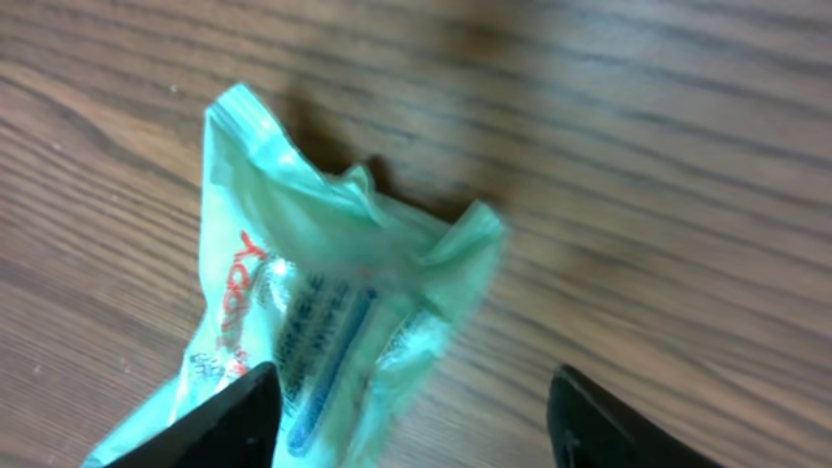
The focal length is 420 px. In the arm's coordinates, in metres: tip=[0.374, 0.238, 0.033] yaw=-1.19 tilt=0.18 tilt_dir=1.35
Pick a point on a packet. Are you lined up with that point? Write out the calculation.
Packet: pixel (345, 280)
Spot straight below the gripper: (430, 303)
Gap right in the image ≈ -0.015 m
Gap up in the image ≈ 0.023 m
Image right, in the arm's axes = (cos(yaw), sin(yaw)) = (cos(-1.19), sin(-1.19)) = (0.372, -0.928)
Image up, in the arm's axes = (-sin(yaw), cos(yaw)) = (0.928, 0.372)
Move = gap right × image right + gap up × image up = -0.015 × (0.372, -0.928) + 0.023 × (0.928, 0.372) = (0.016, 0.022) m
New position = tip + move = (0.374, 0.238) + (0.016, 0.022) = (0.390, 0.260) m
Distance to move = √(0.016² + 0.022²) = 0.027 m
Lined up (within 0.02 m)? 0.027 ≥ 0.02, so no
